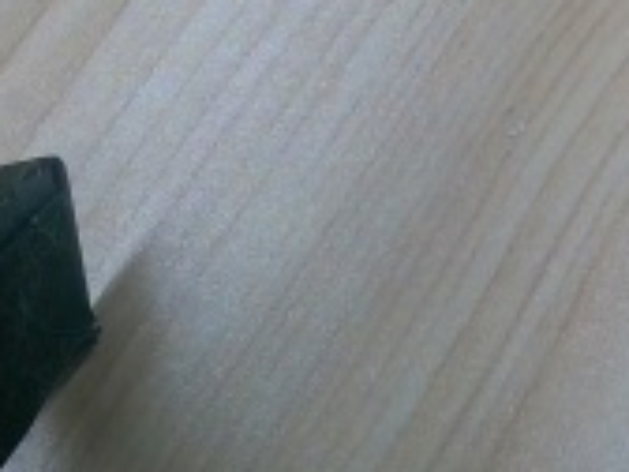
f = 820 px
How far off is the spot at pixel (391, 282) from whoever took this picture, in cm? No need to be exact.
10 centimeters, roughly.
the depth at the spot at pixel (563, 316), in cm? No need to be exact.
Depth: 9 centimeters.
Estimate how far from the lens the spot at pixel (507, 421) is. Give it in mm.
About 92 millimeters.
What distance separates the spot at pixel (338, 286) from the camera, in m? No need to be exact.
Roughly 0.10 meters.
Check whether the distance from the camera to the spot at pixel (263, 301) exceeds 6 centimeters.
yes
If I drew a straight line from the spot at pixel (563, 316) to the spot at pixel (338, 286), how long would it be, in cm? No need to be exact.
Approximately 3 centimeters.
